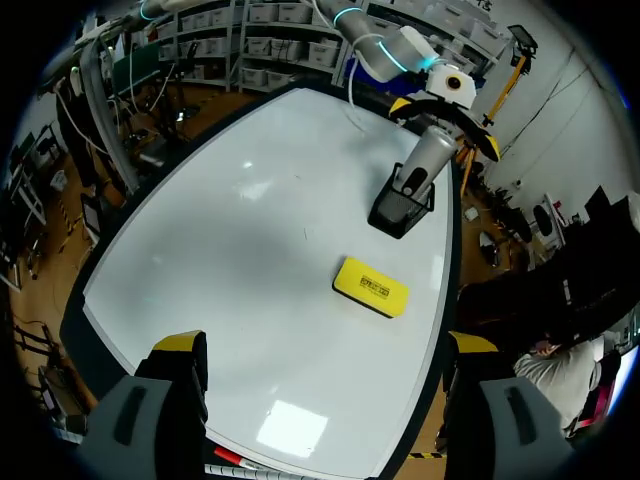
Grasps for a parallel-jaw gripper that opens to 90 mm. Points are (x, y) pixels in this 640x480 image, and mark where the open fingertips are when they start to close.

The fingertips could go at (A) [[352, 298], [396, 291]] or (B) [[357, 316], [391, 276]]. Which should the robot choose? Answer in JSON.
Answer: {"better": "B", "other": "too_narrow"}

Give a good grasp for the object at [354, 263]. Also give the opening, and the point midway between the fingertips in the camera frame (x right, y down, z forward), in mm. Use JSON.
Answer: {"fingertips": [[361, 320], [378, 266]], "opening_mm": 90, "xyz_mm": [67, 70, 302]}

